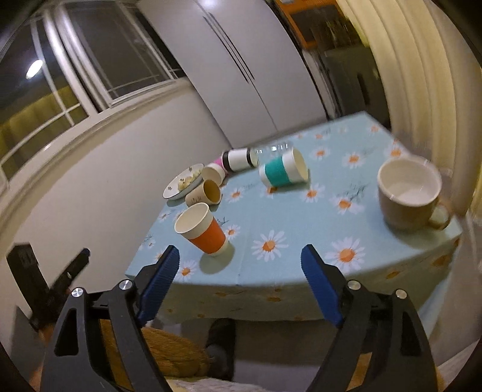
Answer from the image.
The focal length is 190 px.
Prompt: Looking at this picture, how long is the orange-banded paper cup at (206, 238)? (Unit: centimeters)
Response: 10.3

Prompt: What does the orange-banded paper cup at (206, 238) measure across? (Unit: centimeters)
Response: 6.1

Prompt: Work out how far the orange-banded paper cup at (206, 238) is from the tan mug at (208, 192). (Unit: centimeters)
Response: 19.6

Prompt: The teal-banded cup at (286, 169) or the tan mug at (208, 192), which one's closer?
Response: teal-banded cup

